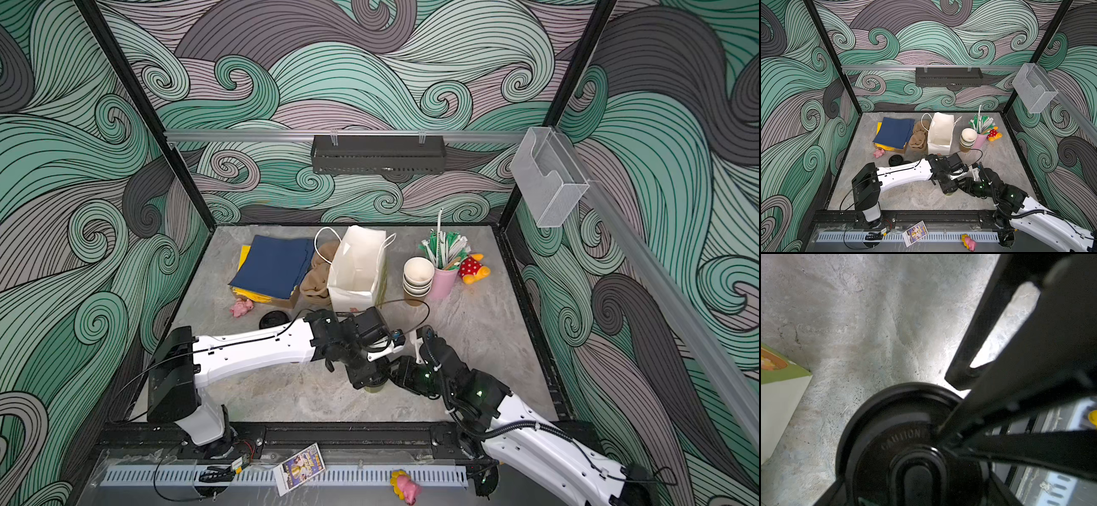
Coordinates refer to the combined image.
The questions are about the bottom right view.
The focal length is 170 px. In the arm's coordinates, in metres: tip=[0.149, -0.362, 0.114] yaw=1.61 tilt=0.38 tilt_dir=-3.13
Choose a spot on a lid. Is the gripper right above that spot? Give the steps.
Lid: pixel (898, 428)
Where the gripper would land: (913, 478)
Gap right in the image ≈ -0.008 m
Gap up in the image ≈ 0.030 m
Image right, in the arm's axes = (cos(yaw), sin(yaw)) = (cos(1.61), sin(1.61)) = (-0.039, 0.999)
Image up, in the arm's axes = (-sin(yaw), cos(yaw)) = (-0.999, -0.039)
Move = gap right × image right + gap up × image up = -0.008 × (-0.039, 0.999) + 0.030 × (-0.999, -0.039) = (-0.030, -0.009) m
Goal = tip + move = (0.149, -0.362) + (-0.030, -0.009) = (0.119, -0.371) m
Length of the move = √((-0.030)² + (-0.009)²) = 0.031 m
Lined up (within 0.02 m)? 0.031 ≥ 0.02, so no
